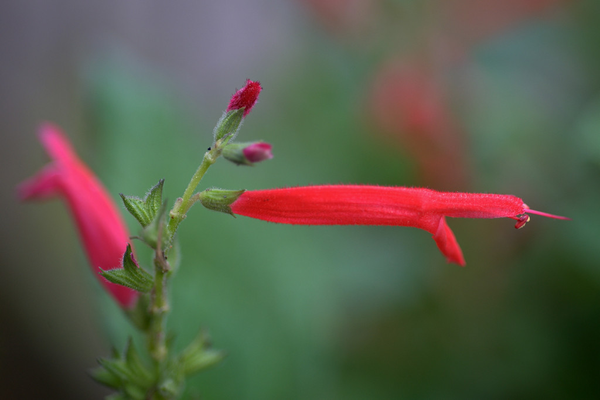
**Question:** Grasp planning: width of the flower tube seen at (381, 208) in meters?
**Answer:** 0.004m

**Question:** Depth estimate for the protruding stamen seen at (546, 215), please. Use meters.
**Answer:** Maybe 0.085m.

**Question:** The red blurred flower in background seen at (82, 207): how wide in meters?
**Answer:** Just about 0.005m.

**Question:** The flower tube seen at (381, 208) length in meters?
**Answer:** Somewhere around 0.036m.

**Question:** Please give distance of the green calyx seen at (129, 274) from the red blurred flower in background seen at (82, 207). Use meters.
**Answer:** Somewhere around 0.020m.

